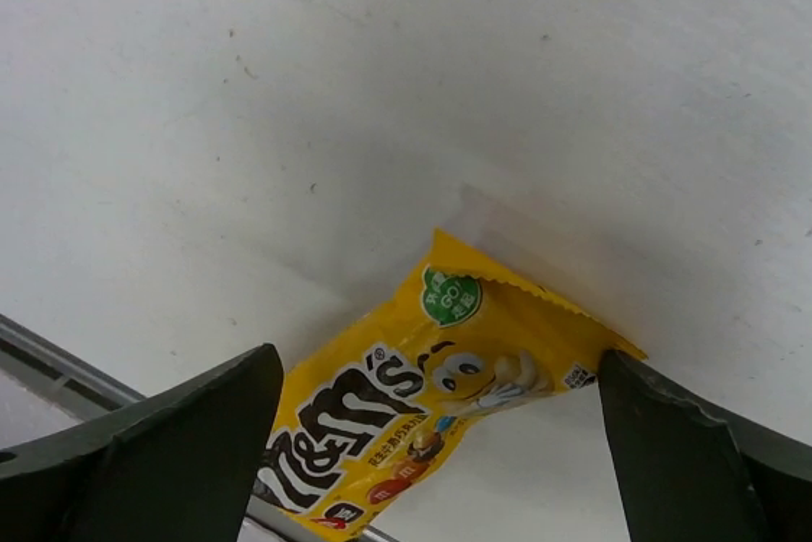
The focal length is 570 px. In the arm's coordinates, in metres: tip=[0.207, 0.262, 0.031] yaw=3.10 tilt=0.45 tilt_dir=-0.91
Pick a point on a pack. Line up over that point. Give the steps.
Pack: at (416, 411)
Spot straight below the gripper: (438, 363)
Offset right in the image ≈ -0.005 m
Offset up in the image ≈ -0.014 m
Image right, in the arm's axes = (cos(yaw), sin(yaw)) = (cos(3.10), sin(3.10)) = (-0.999, 0.042)
Image up, in the arm's axes = (-sin(yaw), cos(yaw)) = (-0.042, -0.999)
Move = offset right × image right + offset up × image up = -0.005 × (-0.999, 0.042) + (-0.014) × (-0.042, -0.999) = (0.006, 0.014) m
Target = tip + move = (0.207, 0.262) + (0.006, 0.014) = (0.213, 0.276) m
Distance to move = √(0.006² + 0.014²) = 0.015 m
Lined up already (within 0.02 m)? 0.015 < 0.02, so yes
